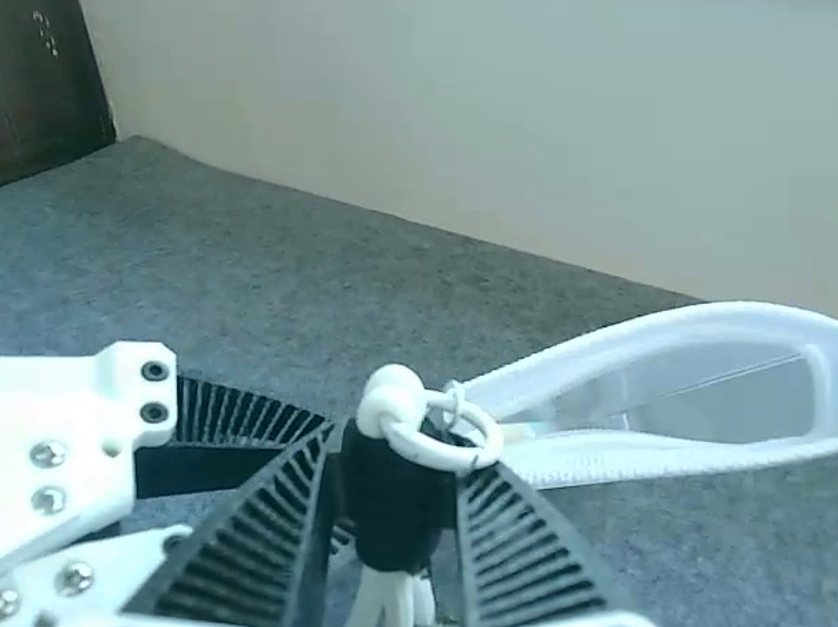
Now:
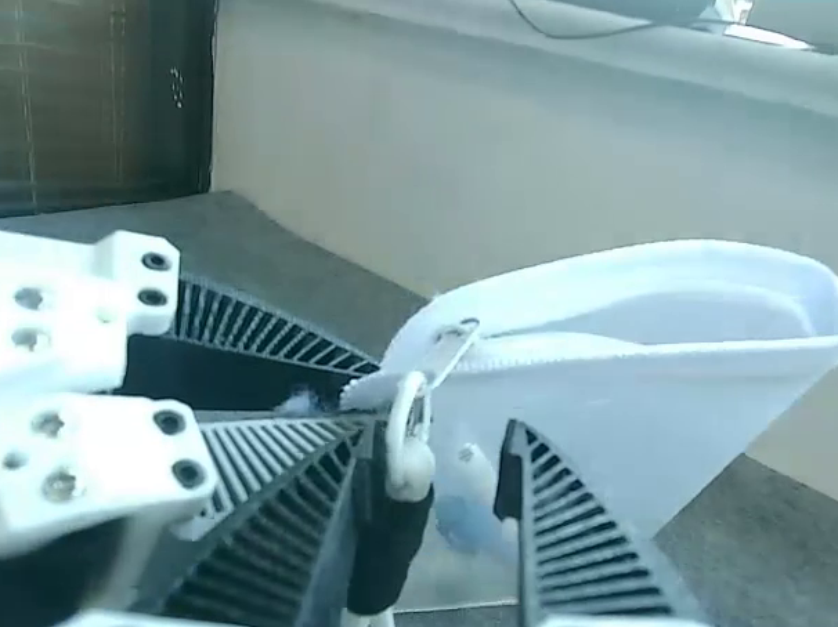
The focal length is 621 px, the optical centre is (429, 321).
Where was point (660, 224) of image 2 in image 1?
[573, 82]
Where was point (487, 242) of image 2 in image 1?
[408, 136]
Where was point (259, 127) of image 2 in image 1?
[146, 60]
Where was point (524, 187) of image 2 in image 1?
[432, 69]
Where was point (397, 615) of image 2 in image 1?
hidden
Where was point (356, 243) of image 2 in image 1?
[279, 164]
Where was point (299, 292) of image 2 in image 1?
[231, 228]
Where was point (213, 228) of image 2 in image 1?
[129, 179]
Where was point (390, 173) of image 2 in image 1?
[294, 82]
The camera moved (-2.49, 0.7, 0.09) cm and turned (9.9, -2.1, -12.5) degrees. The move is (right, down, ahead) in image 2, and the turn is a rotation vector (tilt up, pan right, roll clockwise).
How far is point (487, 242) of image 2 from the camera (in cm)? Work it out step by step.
Match in image 1: (408, 136)
Lens distortion: small
Without the rotation = (408, 136) rotated by (-9.9, 2.1, 12.5) degrees = (459, 250)
Shift in x = 459 - 487 = -28 px
Pixels from centre = 459 - 429 = 30 px
Depth = (focal length * move right - pixels from centre * move ahead) / shift = (621 * (-2.49) - 30 * 0.09) / (-28) = (-1546.29 - 2.7) / (-28) = -1548.99 / (-28) = 55.3 cm
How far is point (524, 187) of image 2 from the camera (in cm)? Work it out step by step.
Match in image 1: (432, 69)
Lens distortion: small
Without the rotation = (432, 69) rotated by (-9.9, 2.1, 12.5) degrees = (494, 194)
Shift in x = 494 - 524 = -30 px
Pixels from centre = 494 - 429 = 65 px
Depth = (focal length * move right - pixels from centre * move ahead) / shift = (621 * (-2.49) - 65 * 0.09) / (-30) = (-1546.29 - 5.85) / (-30) = -1552.14 / (-30) = 51.7 cm
